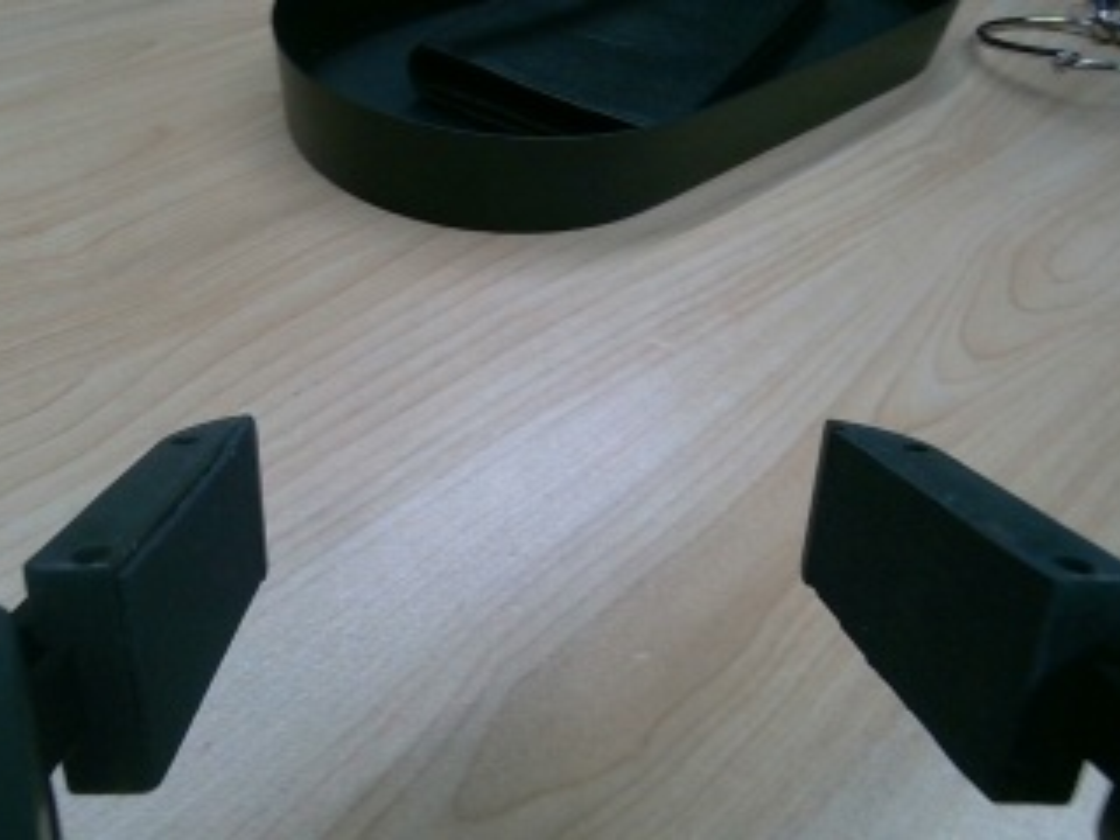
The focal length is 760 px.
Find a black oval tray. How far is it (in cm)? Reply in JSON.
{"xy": [449, 173], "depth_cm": 21.1}
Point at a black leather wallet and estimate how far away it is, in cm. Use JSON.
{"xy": [540, 64], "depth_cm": 24.5}
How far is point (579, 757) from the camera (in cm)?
13.2
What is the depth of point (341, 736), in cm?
13.2
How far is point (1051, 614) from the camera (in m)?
0.064
